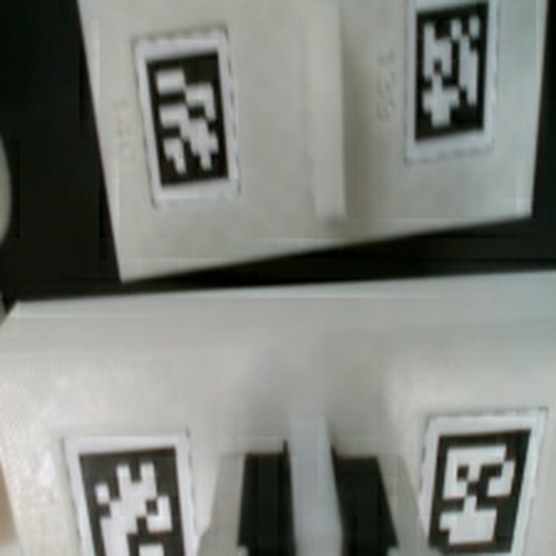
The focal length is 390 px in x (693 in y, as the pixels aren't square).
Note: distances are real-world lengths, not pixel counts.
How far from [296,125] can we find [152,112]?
0.133ft

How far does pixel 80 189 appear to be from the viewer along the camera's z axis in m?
0.126

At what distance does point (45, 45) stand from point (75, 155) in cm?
1.9

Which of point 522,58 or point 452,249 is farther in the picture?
point 452,249

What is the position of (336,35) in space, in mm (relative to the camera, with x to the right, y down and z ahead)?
(13, -32, 93)

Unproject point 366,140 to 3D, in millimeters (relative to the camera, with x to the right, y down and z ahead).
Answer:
(24, -22, 113)

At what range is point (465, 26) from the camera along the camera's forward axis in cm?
10.8

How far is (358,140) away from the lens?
0.369 ft

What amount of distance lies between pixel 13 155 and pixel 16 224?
1.3cm

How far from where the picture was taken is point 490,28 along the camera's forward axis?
0.355 ft

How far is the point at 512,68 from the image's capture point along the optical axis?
11.1 cm

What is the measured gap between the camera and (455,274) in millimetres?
135

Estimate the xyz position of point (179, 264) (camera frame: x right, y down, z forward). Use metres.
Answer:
(-0.031, -0.002, 0.121)

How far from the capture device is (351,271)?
0.437 feet

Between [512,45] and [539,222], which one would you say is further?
[539,222]

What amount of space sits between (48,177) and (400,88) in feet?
0.358

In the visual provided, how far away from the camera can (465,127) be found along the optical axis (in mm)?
114

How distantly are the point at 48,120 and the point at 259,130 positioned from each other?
0.067m

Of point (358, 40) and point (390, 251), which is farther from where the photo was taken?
point (390, 251)

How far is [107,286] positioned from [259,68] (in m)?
0.068

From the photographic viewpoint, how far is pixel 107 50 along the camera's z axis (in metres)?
0.106
